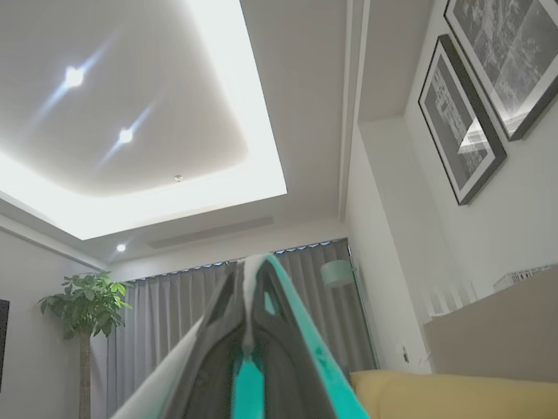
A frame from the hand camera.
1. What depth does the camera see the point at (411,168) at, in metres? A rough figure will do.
2.16m
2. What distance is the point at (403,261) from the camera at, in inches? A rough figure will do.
76in
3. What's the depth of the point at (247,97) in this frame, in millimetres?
2336mm
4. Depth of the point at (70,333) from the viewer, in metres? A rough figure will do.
3.14m
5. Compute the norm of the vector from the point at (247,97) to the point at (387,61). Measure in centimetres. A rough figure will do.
86cm
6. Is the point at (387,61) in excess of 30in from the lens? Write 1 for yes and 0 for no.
1
